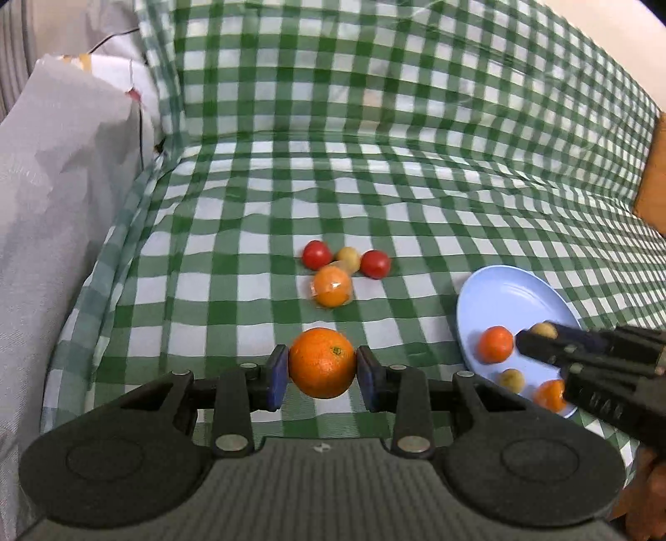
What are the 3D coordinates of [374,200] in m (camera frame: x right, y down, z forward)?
(0.069, -0.108, 0.420)

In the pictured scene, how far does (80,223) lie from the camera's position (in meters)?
0.23

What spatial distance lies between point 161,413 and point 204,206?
33.7cm

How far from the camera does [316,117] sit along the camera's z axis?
48.3 centimetres

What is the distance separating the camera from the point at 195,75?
38.7 centimetres

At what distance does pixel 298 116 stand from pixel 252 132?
0.270 ft

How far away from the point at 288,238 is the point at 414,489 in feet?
1.06

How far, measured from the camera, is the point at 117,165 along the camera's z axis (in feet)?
0.99

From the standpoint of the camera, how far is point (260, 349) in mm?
263

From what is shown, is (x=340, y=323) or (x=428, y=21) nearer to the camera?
(x=340, y=323)

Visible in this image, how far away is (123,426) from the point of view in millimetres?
57

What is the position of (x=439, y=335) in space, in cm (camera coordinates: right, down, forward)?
(11.8, 5.8, 29.9)

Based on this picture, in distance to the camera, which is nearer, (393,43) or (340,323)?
(340,323)

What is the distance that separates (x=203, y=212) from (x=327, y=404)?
0.864 feet

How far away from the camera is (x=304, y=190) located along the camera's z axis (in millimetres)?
408

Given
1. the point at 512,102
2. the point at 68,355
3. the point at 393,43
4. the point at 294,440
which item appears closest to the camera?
the point at 294,440

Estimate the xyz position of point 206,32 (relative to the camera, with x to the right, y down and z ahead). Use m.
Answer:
(-0.185, -0.386, 0.345)

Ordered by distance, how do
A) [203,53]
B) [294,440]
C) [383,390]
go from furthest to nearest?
[203,53] > [383,390] > [294,440]

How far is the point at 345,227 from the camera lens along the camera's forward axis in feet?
1.22

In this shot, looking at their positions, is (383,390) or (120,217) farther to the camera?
(120,217)

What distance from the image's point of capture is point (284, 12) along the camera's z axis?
0.35 metres

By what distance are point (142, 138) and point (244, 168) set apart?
0.16 metres

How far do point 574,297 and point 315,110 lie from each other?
0.52 meters
